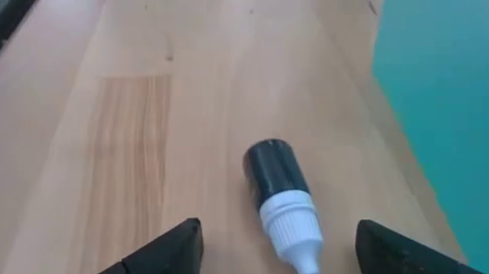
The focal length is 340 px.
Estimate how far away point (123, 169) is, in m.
0.125
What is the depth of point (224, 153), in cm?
13.2
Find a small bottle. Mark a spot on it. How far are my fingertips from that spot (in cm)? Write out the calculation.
Where the fingertips would meet: pixel (283, 239), depth ≈ 10.9 cm
Small bottle: pixel (281, 192), depth ≈ 9.8 cm
Ahead = object depth - fingertip depth = 9.8 - 10.9 = -1.1 cm
Right of the fingertips ≈ -0.2 cm
Down from the fingertips ≈ -1.6 cm
Straight-line distance = sqrt(ahead^2 + right^2 + down^2) = sqrt((-1.1)^2 + (-0.2)^2 + (-1.6)^2) = 2.0 cm
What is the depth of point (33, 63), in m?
0.170
